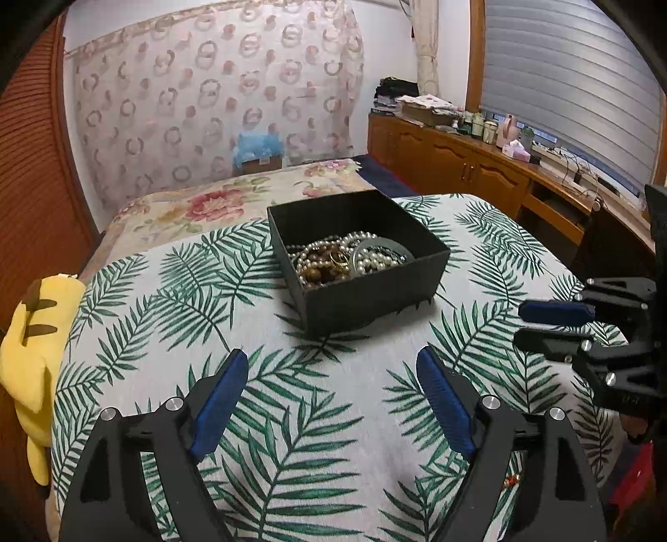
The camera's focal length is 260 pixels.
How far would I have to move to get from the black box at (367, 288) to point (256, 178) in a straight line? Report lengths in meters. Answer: Best guess: 1.224 m.
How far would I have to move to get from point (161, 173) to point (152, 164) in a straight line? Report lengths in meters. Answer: Best guess: 0.110 m.
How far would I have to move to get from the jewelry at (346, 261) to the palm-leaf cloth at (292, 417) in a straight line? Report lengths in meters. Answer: Best guess: 0.141 m.
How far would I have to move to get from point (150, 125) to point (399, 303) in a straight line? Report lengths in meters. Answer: Best guess: 2.086 m.
